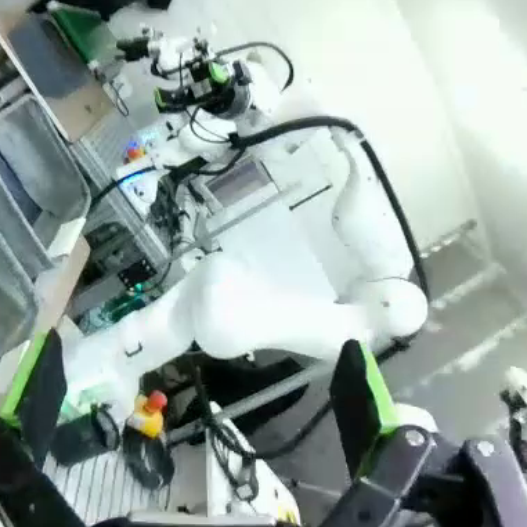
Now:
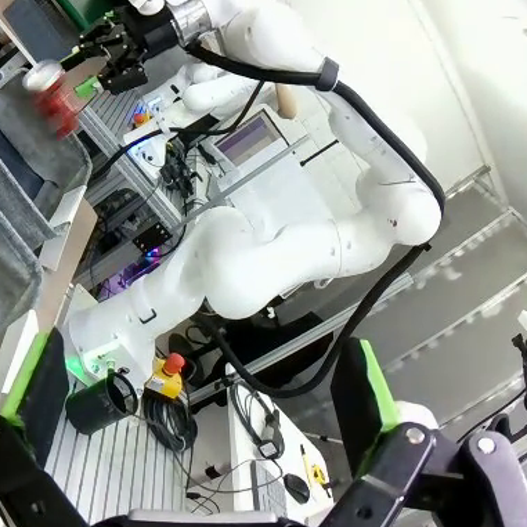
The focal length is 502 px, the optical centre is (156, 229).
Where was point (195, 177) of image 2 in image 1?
[184, 215]
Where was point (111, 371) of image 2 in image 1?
[94, 406]
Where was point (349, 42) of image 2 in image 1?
[345, 90]
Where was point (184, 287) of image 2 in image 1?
[173, 323]
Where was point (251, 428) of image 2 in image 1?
[227, 469]
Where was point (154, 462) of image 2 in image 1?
[130, 498]
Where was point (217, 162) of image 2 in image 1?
[206, 201]
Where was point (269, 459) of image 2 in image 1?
[244, 501]
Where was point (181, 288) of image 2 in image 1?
[170, 324]
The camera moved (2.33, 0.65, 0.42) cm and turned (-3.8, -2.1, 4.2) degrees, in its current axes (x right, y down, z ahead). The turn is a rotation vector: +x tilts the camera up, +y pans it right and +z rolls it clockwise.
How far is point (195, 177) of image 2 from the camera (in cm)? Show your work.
Same point in image 1: (184, 215)
Lens distortion: small
Without the rotation = (184, 215) rotated by (3.8, 2.1, -4.2) degrees = (200, 179)
Disparity in x = 200 - 195 = 5 px, too small to triangulate
Estimated depth: about 142.6 cm
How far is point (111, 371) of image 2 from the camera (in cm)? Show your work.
Same point in image 1: (94, 406)
Lens distortion: too large to triangulate
Estimated depth: about 79.7 cm
